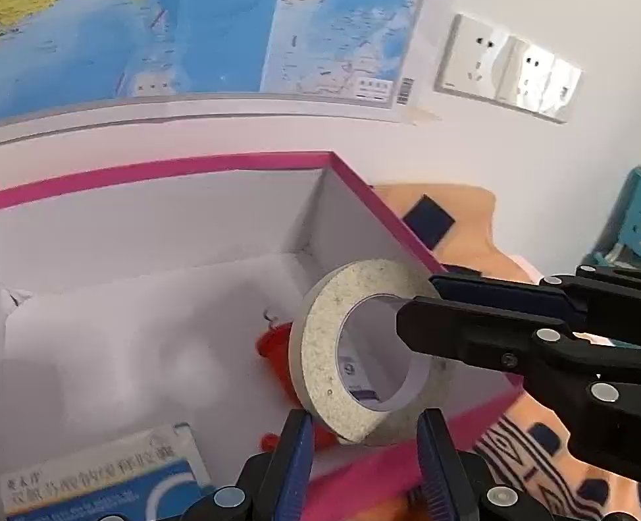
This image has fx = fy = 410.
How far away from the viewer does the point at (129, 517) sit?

14.2 cm

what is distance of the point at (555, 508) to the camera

21.0 cm

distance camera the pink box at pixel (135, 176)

26.6 cm

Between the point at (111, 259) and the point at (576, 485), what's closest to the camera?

the point at (576, 485)

